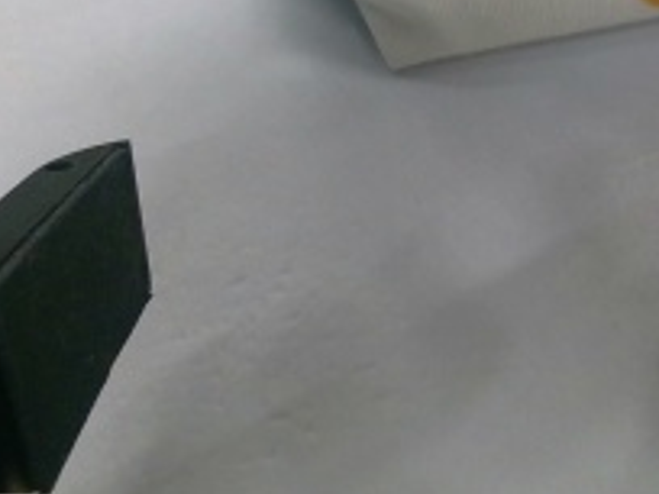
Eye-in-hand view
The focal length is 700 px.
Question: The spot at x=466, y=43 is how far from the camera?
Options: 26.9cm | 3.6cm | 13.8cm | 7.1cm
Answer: 13.8cm

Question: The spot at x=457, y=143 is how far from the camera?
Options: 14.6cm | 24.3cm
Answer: 14.6cm

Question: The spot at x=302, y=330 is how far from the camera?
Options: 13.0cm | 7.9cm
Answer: 13.0cm

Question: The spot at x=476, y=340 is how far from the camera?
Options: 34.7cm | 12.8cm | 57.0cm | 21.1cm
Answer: 12.8cm

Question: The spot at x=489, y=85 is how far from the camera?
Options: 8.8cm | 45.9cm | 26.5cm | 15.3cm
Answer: 15.3cm

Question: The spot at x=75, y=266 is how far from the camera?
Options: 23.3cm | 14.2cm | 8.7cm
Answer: 8.7cm

